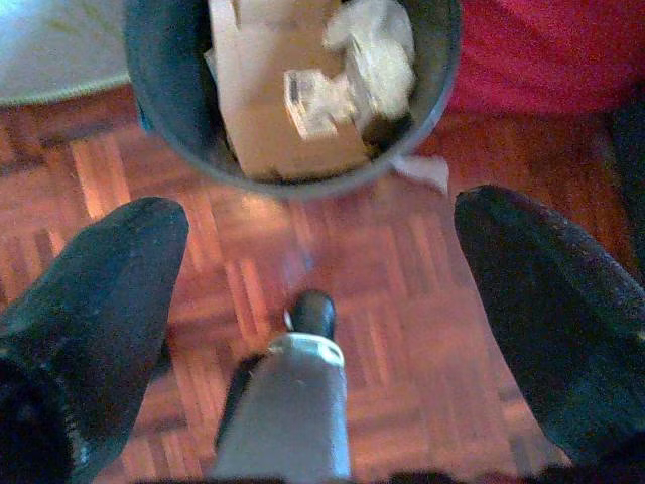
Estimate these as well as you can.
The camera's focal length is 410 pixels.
Between pixel (x=542, y=345) and pixel (x=531, y=152), what's closest to the camera? That would be pixel (x=542, y=345).
camera to pixel (x=262, y=71) distance pls 50.2 centimetres.
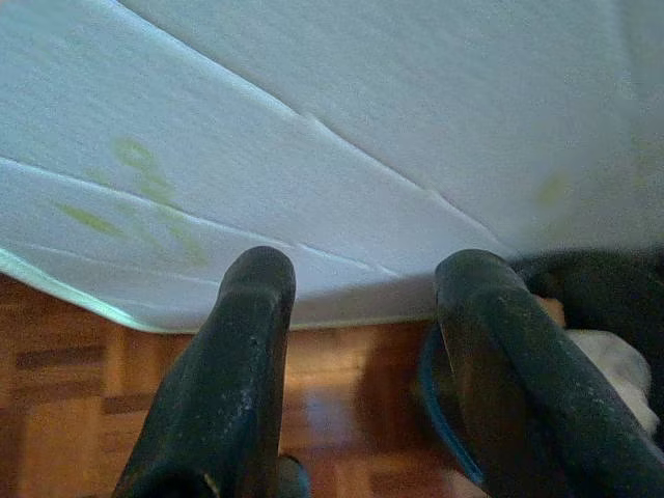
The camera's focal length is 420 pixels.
Between pixel (x=110, y=473) and pixel (x=284, y=243), what's closest to the camera? That would be pixel (x=284, y=243).
camera to pixel (x=474, y=101) distance pls 17.4 centimetres.
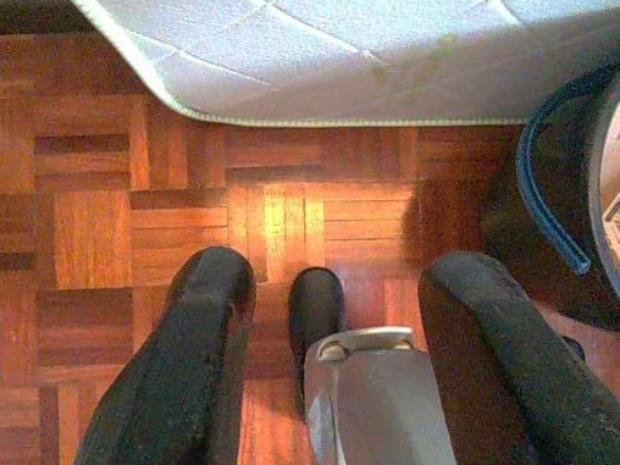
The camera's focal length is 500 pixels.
camera to pixel (x=11, y=38) distance pls 65.9 centimetres.
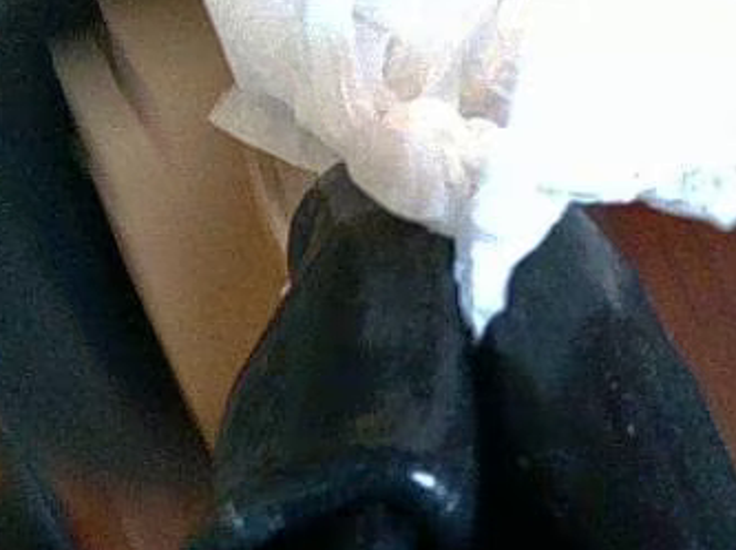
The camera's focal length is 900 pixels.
camera to pixel (x=513, y=310) distance pls 6.0 centimetres.
